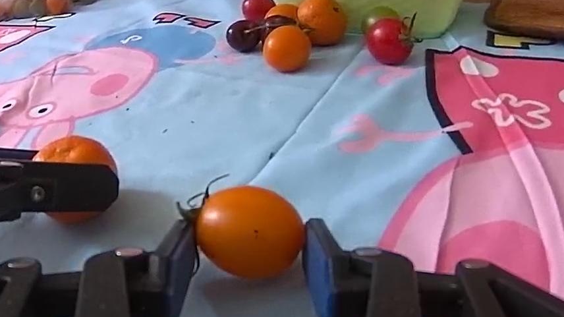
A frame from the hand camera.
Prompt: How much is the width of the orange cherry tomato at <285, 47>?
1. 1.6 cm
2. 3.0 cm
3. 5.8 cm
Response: 2

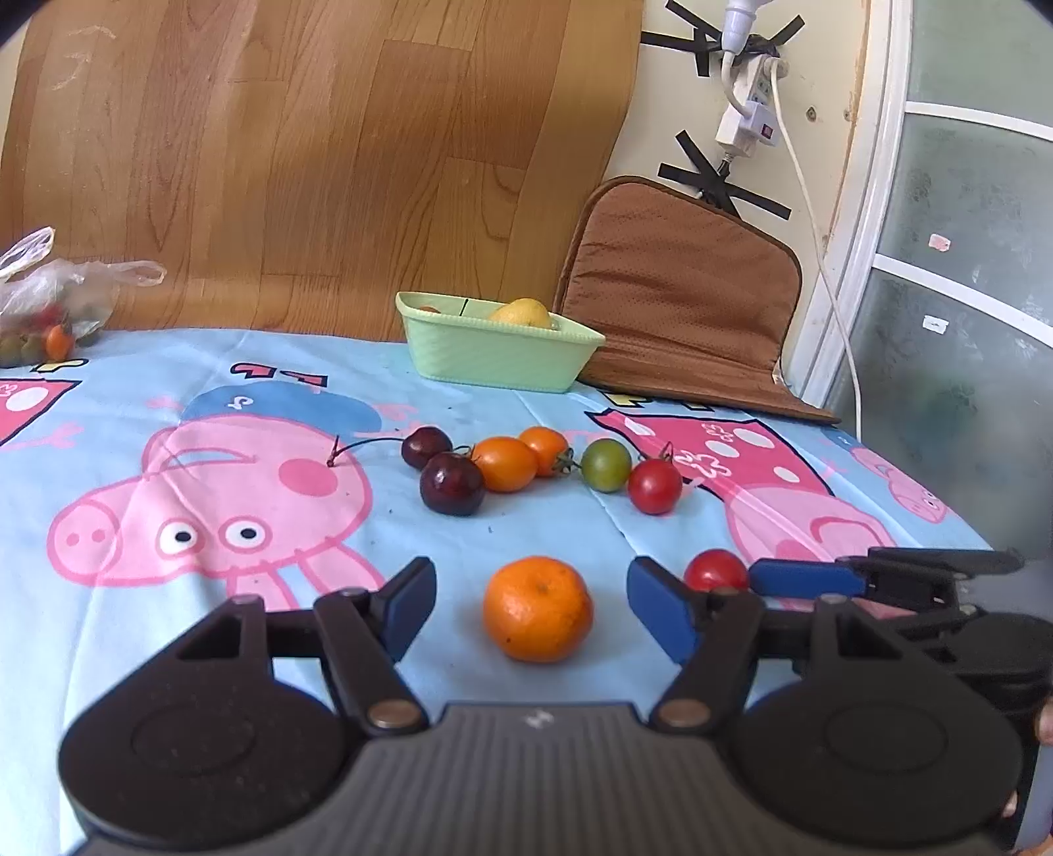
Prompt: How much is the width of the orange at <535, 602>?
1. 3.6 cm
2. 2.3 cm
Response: 1

